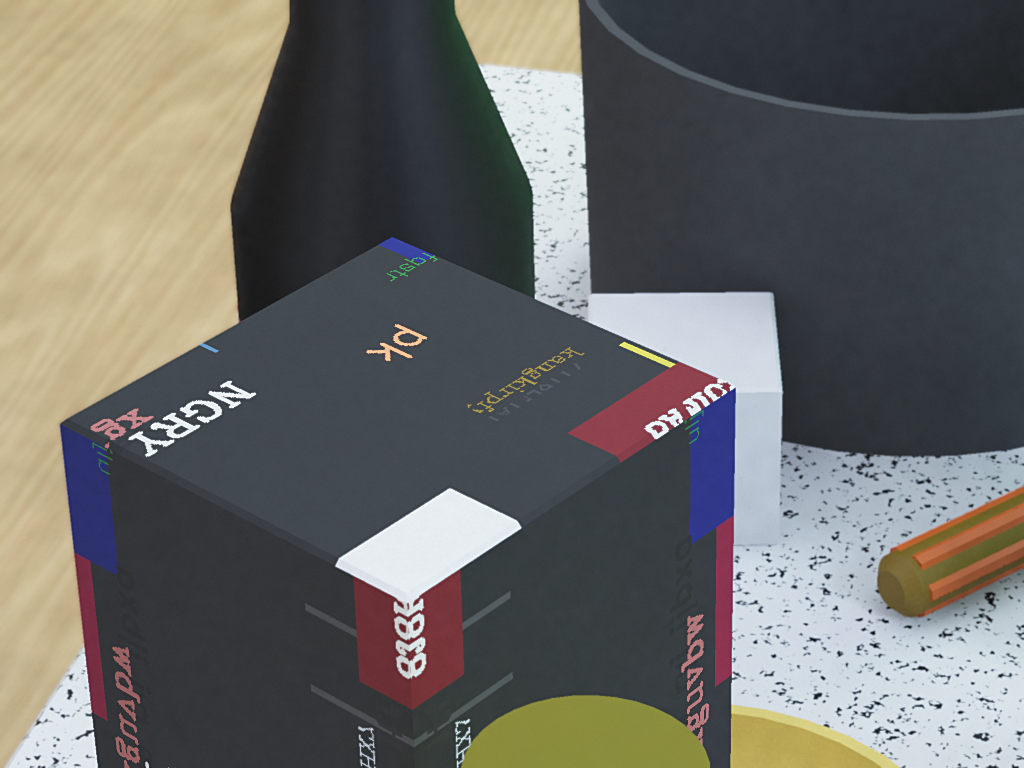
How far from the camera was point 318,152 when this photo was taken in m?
0.64

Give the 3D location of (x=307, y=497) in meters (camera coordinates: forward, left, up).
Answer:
(0.459, 0.028, -0.015)

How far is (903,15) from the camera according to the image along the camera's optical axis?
0.95 metres

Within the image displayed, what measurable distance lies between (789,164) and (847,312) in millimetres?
41

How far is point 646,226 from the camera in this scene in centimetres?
84.3

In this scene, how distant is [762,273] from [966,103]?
0.542 feet

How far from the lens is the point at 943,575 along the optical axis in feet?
2.54

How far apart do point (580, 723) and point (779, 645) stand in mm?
363

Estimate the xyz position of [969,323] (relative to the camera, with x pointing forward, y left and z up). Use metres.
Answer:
(0.816, -0.110, 0.015)

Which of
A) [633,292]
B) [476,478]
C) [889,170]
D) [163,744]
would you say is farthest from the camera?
[633,292]

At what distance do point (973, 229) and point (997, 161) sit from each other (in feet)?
0.06

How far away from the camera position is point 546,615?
0.47 metres

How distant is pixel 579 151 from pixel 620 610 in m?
0.51

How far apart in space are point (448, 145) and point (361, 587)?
0.21 metres

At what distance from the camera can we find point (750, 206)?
813 millimetres

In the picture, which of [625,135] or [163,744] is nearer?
[163,744]

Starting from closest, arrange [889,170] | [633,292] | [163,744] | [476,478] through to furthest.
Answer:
[476,478]
[163,744]
[889,170]
[633,292]

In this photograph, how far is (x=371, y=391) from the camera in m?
0.48

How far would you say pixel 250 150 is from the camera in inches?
26.00

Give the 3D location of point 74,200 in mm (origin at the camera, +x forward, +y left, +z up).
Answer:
(2286, 295, 124)

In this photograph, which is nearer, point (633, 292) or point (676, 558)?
point (676, 558)

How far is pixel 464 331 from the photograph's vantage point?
0.49m
